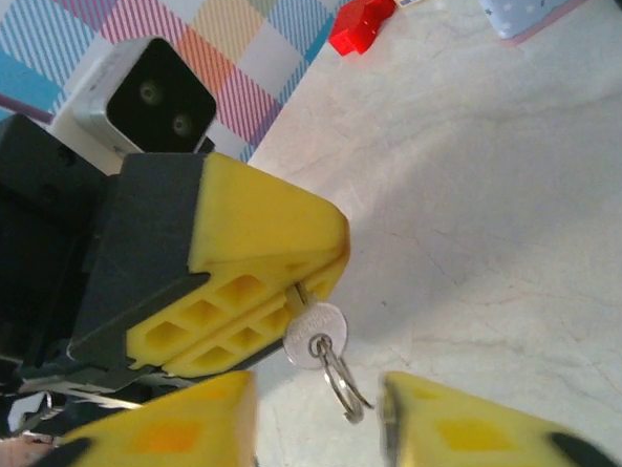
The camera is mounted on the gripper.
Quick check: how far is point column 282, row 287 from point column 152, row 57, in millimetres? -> 106 millimetres
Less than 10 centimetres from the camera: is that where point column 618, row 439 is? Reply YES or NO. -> NO
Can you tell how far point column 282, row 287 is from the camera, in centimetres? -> 10.3 centimetres
